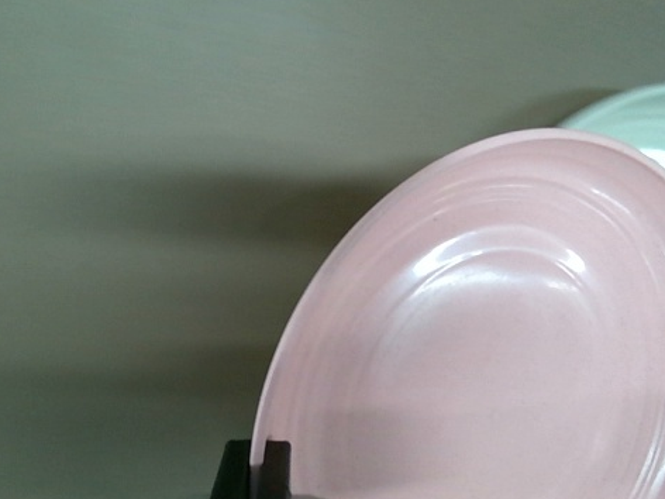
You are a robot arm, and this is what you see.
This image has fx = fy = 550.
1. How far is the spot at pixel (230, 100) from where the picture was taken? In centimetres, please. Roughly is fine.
25cm
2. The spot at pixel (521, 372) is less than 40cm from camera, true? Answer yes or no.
yes
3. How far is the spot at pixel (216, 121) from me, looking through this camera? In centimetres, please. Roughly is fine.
25cm
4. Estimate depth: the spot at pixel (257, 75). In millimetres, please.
250mm
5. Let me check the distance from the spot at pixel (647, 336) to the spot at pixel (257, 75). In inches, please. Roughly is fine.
7in
